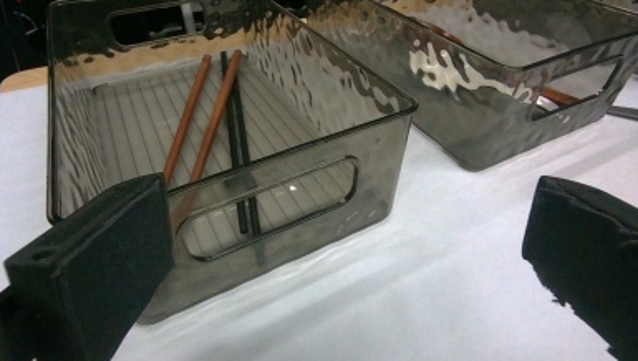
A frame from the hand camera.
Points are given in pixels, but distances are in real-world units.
[request] Based on this photo, what's the distance between point (207,101) and point (191,121)? Round it.
[reply] 3 cm
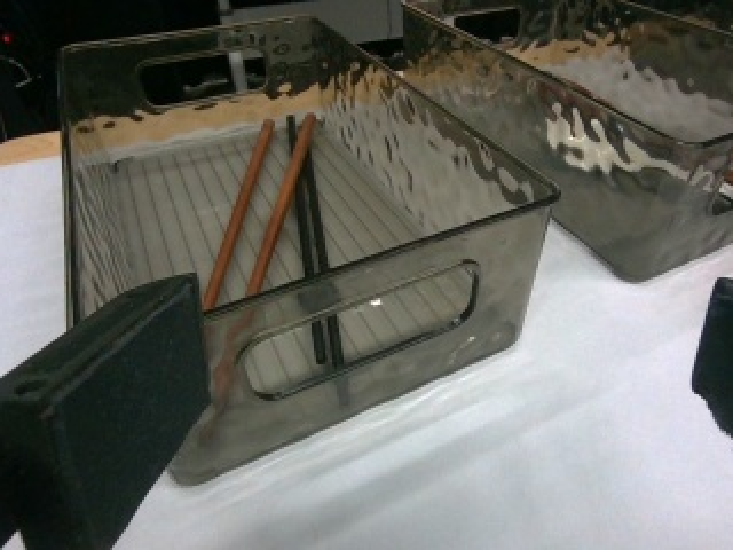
[request] Based on this photo, what's the distance between point (681,24) and point (697,101)? Round it.
[reply] 5 cm
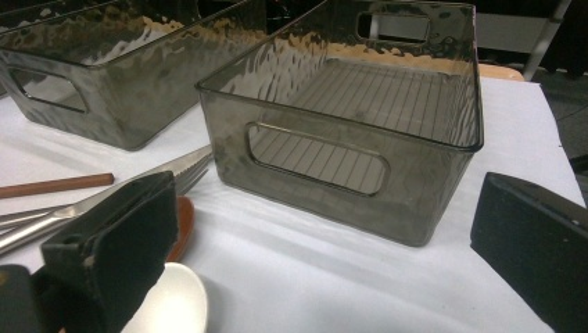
[request] Based on this photo, what's the distance between point (451,318) and point (99,107)? Round it.
[reply] 27 cm
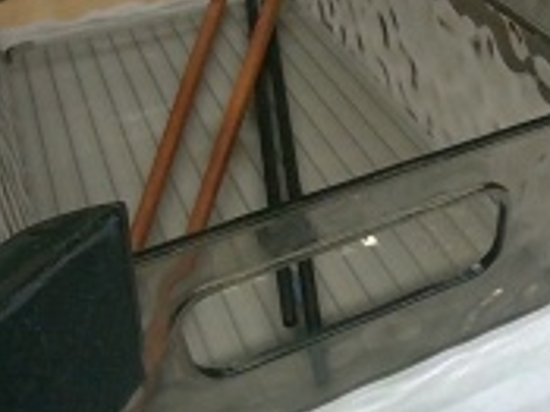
[request] Based on this photo, what's the distance between point (444,234) and point (95,117)? Round it.
[reply] 16 cm
